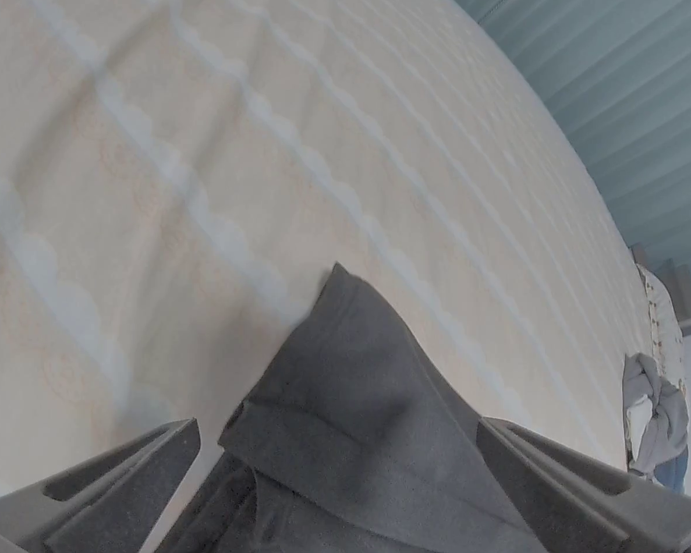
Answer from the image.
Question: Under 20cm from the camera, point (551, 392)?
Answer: No.

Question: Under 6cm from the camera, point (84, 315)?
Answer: No.

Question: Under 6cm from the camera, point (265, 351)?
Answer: No.

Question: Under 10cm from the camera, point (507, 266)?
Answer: No.

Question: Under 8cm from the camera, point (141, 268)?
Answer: No.

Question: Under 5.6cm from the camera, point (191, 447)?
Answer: No.

